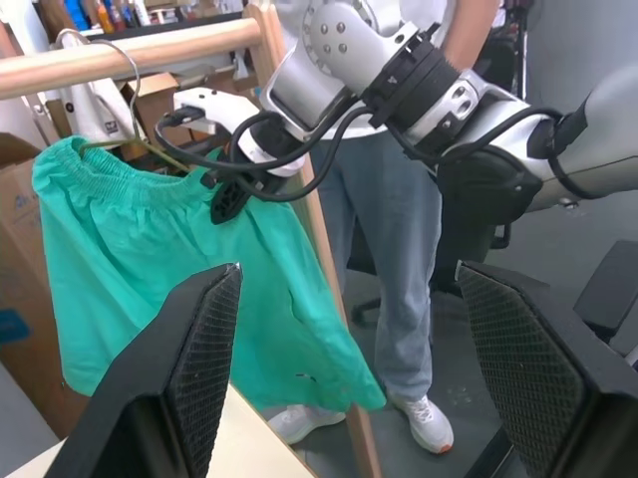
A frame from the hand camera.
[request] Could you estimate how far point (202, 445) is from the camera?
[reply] Approximately 7.4 centimeters.
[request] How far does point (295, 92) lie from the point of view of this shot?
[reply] Approximately 29.1 centimeters.
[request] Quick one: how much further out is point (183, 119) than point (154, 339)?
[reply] Approximately 25.2 centimeters.
